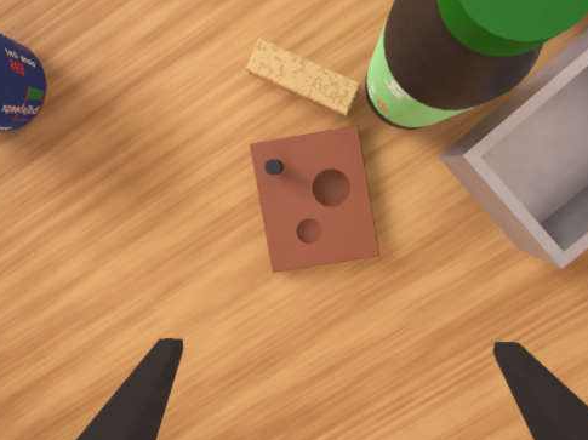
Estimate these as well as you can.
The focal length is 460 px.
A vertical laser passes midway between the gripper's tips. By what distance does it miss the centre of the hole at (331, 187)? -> 0.034 meters.
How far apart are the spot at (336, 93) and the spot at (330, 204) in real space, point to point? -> 0.054 meters.
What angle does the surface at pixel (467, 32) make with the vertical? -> 0°.
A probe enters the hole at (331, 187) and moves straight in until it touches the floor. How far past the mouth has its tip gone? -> 0.007 meters.
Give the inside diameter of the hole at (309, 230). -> 0.012 meters.
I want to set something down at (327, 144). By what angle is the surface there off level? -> 0°.
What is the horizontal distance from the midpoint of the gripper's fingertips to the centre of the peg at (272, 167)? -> 0.053 meters.
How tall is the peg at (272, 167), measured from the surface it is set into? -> 0.013 meters.
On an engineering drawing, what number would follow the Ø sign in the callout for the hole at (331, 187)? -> 0.019 meters.
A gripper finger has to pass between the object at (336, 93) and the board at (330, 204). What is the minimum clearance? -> 0.005 meters.
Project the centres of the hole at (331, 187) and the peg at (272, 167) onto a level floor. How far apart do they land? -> 0.029 meters.
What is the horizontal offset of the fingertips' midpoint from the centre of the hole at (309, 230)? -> 0.018 meters.
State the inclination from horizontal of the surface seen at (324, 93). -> 0°.
